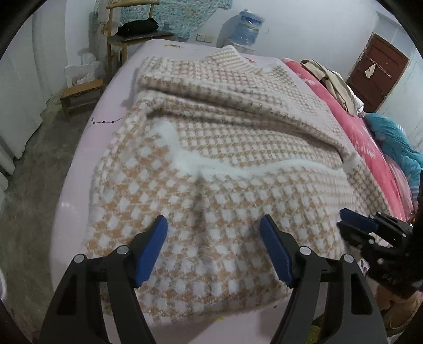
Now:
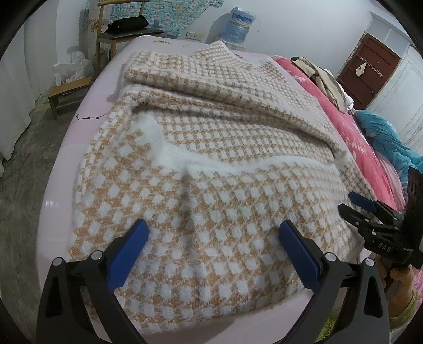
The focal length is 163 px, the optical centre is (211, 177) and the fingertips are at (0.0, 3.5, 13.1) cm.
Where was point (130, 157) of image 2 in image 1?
[149, 157]
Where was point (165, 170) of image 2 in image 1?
[181, 173]
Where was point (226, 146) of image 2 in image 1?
[237, 152]
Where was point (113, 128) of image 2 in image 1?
[129, 133]
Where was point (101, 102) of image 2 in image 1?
[115, 106]
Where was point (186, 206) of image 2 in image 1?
[200, 206]
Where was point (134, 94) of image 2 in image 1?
[149, 101]
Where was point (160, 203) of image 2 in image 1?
[176, 203]
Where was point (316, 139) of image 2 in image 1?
[324, 144]
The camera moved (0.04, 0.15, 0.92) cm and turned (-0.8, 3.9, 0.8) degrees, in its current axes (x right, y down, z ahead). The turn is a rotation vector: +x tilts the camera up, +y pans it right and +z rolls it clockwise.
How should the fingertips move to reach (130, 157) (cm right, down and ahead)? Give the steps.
In image 1: (149, 157)
Lens distortion: small
Without the rotation = (149, 157) rotated by (0.8, -3.9, -0.8) degrees = (136, 155)
Shift in x = 136 - 130 = 6 px, too small to triangulate
Depth by eye ~ 11.8 cm
Right of the camera ~ -6.5 cm
Down from the camera ~ -1.6 cm
From the fingertips = (right, down, depth) - fingertips = (-6.5, -1.6, 11.8) - (0.0, 3.5, 13.1) = (-6.5, -5.1, -1.3) cm
Would closing now pinch that exact spot? no
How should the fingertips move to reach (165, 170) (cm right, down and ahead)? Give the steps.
In image 1: (181, 173)
Lens distortion: small
Without the rotation = (181, 173) rotated by (0.8, -3.9, -0.8) degrees = (169, 171)
Shift in x = 169 - 165 = 4 px, too small to triangulate
Depth by eye ~ 12.8 cm
Right of the camera = (x - centre x) * depth / focal length = (165 - 211) * 12.8 / 163 = -3.6 cm
Down from the camera = (y - centre y) * depth / focal length = (170 - 177) * 12.8 / 163 = -0.5 cm
From the fingertips = (right, down, depth) - fingertips = (-3.6, -0.5, 12.8) - (0.0, 3.5, 13.1) = (-3.6, -4.0, -0.3) cm
Would closing now pinch that exact spot? no
